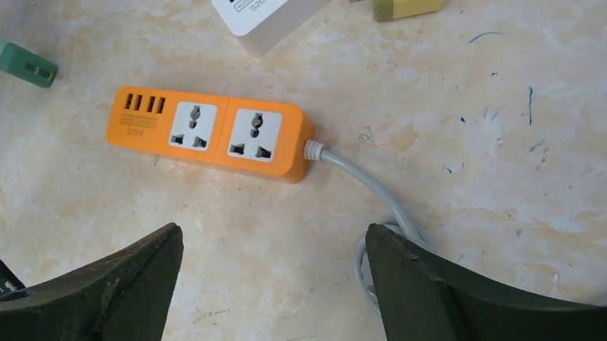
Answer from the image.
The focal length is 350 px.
Approach-axis distance from fingertips to the green plug, please. [cm] Just the number.
20.4
does the gripper's pointing line pass within 2.4 cm of the orange power strip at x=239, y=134
Answer yes or no.
no
Which direction and how far sideways to align the fingertips with the green plug? [cm] Just the number. Count right as positive.
-24.6
From the fingertips, how far forward (along the gripper axis) is the orange power strip? [cm] Just the number.
9.6
